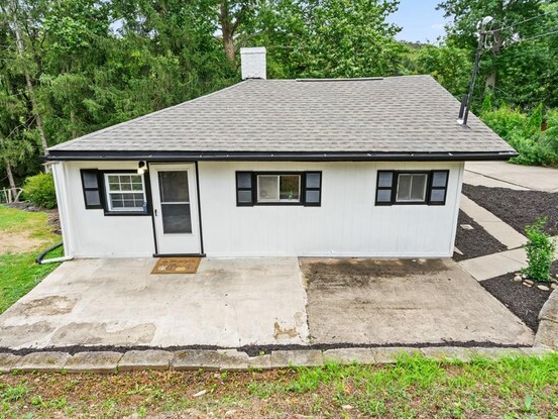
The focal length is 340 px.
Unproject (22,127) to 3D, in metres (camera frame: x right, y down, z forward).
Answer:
(-13.53, -4.32, 17.84)

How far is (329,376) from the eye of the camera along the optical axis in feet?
11.8

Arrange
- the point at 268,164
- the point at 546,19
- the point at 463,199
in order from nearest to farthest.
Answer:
the point at 268,164 < the point at 463,199 < the point at 546,19

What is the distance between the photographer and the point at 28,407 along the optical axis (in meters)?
3.28

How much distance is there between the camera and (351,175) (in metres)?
6.49

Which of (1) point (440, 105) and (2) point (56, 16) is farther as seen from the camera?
(2) point (56, 16)

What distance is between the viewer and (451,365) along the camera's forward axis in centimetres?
374

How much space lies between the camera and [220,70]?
52.4 ft

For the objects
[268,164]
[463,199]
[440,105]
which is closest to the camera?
[268,164]

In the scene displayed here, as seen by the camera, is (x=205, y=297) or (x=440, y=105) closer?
(x=205, y=297)

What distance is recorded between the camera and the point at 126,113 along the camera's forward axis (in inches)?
596

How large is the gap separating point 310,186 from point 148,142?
10.3 ft

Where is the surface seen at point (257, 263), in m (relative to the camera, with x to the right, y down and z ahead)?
(-0.41, 1.04, 6.63)

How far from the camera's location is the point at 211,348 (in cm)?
422

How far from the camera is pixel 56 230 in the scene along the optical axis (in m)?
8.67

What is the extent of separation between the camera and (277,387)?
348 centimetres

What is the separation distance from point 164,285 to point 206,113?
4.01 m

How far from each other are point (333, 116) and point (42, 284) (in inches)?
257

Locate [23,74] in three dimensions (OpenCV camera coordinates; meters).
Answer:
(-12.51, -6.63, 16.55)

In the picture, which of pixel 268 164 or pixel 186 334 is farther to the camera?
pixel 268 164

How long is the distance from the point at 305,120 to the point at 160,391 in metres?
5.76

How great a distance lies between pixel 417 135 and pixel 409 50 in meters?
18.3

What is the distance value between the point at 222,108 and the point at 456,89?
2261cm
